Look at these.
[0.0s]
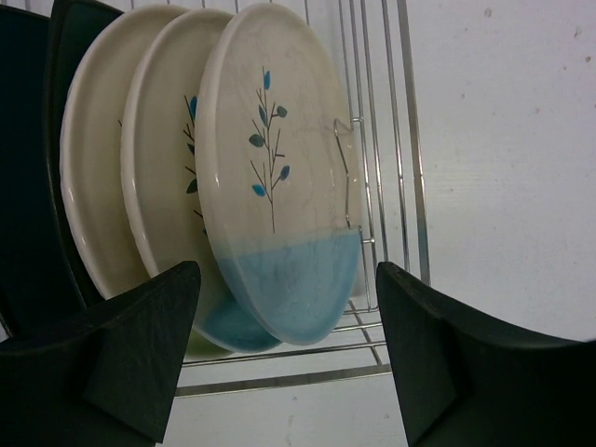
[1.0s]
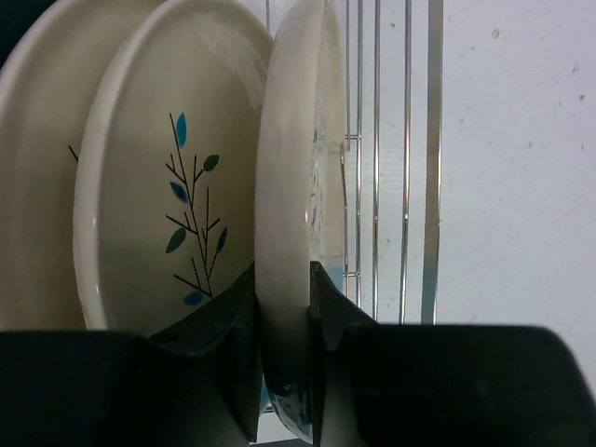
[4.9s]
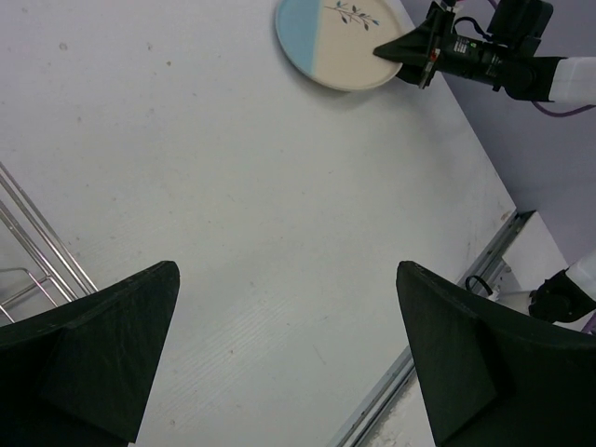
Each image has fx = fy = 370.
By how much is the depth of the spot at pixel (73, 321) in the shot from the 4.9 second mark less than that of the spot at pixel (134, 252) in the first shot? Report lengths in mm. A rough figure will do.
77
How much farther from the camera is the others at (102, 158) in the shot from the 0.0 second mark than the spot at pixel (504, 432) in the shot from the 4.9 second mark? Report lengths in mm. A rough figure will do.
78
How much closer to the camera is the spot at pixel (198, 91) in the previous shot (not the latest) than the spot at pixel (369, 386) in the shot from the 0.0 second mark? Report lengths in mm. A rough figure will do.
211
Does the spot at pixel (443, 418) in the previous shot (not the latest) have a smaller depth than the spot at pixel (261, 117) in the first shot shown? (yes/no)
Yes.
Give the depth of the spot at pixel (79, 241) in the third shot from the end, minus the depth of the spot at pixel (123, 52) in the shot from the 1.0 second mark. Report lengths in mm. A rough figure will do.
36
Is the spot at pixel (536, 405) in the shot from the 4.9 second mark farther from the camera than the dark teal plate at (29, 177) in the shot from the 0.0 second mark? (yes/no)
No.
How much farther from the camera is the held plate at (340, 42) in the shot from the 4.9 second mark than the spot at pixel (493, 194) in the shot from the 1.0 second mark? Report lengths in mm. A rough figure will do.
233
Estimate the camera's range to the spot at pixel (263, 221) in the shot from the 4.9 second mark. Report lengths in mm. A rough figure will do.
451
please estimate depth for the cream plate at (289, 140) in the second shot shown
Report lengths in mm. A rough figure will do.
102
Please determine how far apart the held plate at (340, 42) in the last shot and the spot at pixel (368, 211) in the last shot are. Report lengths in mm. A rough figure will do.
270
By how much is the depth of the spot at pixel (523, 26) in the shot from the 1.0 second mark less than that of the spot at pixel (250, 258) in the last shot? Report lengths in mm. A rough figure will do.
111
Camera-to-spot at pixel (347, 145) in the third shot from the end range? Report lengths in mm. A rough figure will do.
287
